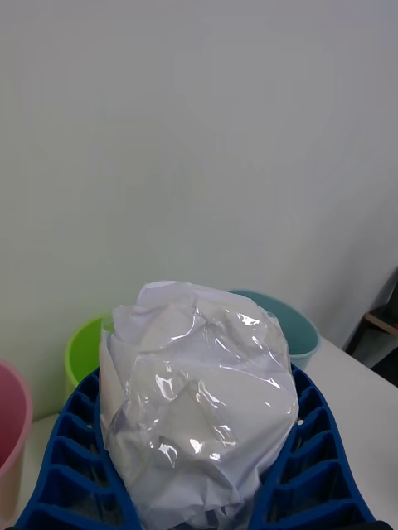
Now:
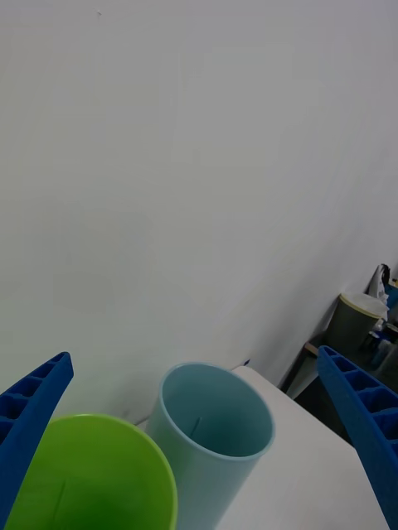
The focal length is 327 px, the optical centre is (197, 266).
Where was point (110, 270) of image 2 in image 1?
[164, 194]
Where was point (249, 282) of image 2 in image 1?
[297, 230]
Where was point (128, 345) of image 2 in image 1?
[182, 275]
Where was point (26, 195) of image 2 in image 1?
[94, 113]
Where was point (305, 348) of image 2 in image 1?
[365, 319]
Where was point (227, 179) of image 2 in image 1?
[269, 114]
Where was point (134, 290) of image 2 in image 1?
[186, 218]
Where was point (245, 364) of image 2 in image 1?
hidden
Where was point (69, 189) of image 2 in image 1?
[127, 111]
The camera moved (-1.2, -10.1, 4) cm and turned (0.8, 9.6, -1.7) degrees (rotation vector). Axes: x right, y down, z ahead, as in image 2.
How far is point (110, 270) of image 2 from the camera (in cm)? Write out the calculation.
Match in image 1: (164, 194)
Lens distortion: small
Corrected for the turn = (164, 194) rotated by (-0.8, -9.6, 1.7) degrees = (110, 195)
Shift in y = 195 - 270 = -75 px
Pixels from centre = 195 - 266 = -71 px
Depth = (focal length * move down - pixels from centre * move ahead) / shift = (327 * (-10.1) - (-71) * 4) / (-75) = (-3302.7 - (-284)) / (-75) = -3018.7 / (-75) = 40.2 cm
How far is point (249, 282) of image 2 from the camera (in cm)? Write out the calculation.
Match in image 1: (297, 230)
Lens distortion: small
Corrected for the turn = (297, 230) rotated by (-0.8, -9.6, 1.7) degrees = (240, 238)
Shift in y = 238 - 282 = -44 px
Pixels from centre = 238 - 266 = -28 px
Depth = (focal length * move down - pixels from centre * move ahead) / shift = (327 * (-10.1) - (-28) * 4) / (-44) = (-3302.7 - (-112)) / (-44) = -3190.7 / (-44) = 72.5 cm
